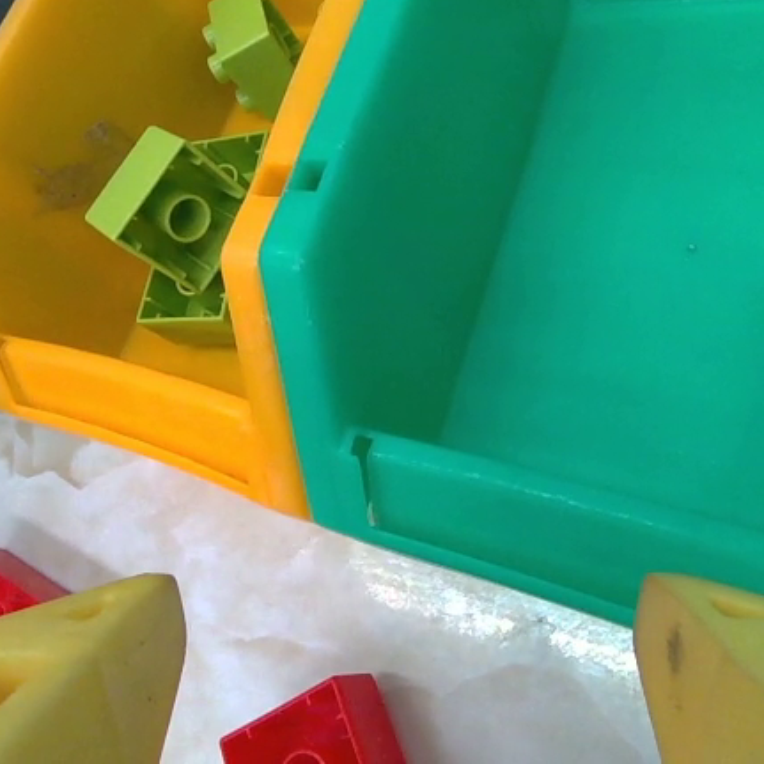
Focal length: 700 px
In image coordinates, the gripper lies on the following side of the green bin located at 601,516: left.
As viewed by the camera, the red lego located at 318,732 sits, relative to the gripper fingers, on the left.
Vertical direction in the photo, the green bin located at 601,516 to the red lego located at 318,732: down.
